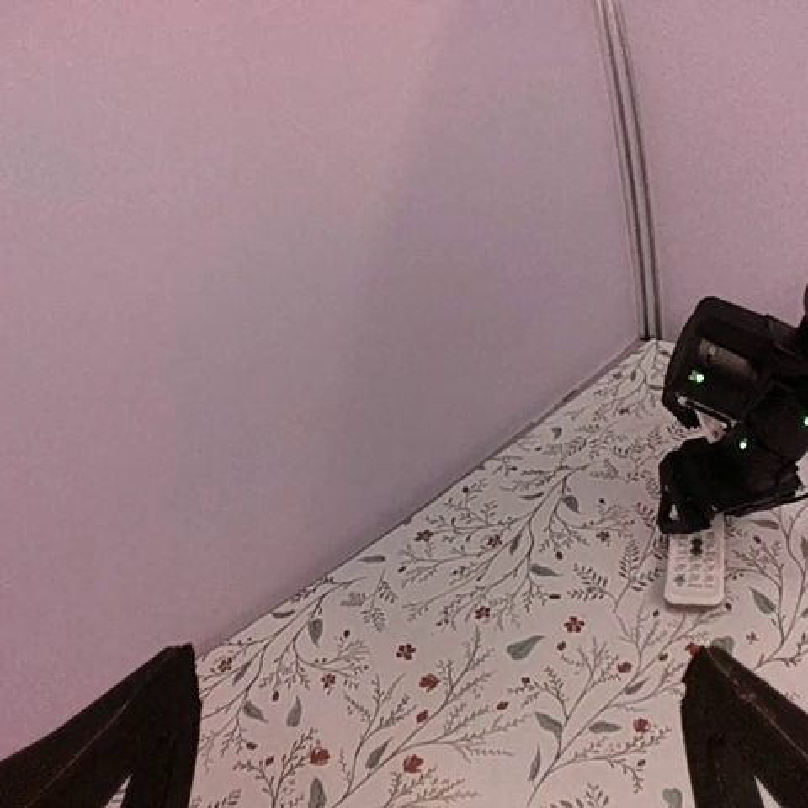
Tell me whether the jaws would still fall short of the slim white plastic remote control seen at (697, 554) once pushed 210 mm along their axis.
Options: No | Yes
Yes
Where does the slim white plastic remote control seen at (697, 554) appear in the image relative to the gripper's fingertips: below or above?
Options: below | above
above
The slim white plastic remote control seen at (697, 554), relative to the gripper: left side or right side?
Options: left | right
right
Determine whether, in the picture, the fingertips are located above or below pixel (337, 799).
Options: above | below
above
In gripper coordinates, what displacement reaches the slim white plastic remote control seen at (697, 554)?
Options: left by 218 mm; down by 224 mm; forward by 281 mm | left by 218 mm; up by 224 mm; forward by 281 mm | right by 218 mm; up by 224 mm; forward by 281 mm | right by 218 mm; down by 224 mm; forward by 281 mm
right by 218 mm; down by 224 mm; forward by 281 mm
